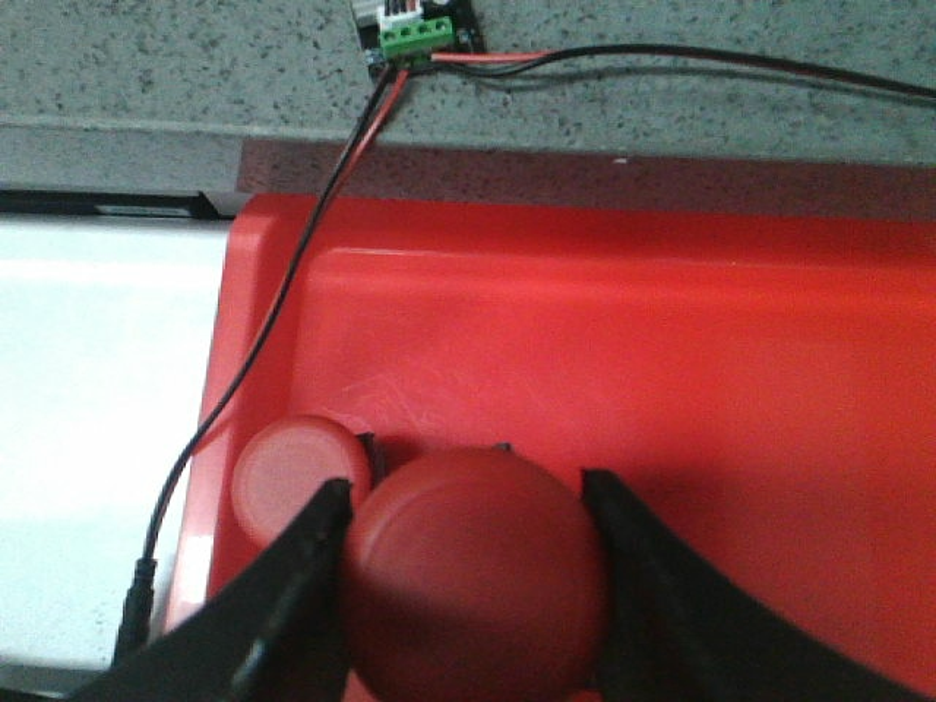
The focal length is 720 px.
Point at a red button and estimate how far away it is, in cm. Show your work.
Pixel: (477, 584)
Edge pixels: (344, 575), (606, 575)
Size in pixels = 606 − 344 = 262 px
True size ≈ 3.3 cm
Depth = focal length × true size ÷ size in pixels = 720 × 3.3 ÷ 262 = 9.1 cm
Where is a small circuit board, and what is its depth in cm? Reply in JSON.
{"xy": [417, 27], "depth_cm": 20.4}
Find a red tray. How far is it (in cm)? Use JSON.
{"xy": [702, 353], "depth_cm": 28.2}
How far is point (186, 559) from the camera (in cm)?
23.8
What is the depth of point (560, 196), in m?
0.238
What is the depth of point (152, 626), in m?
0.257
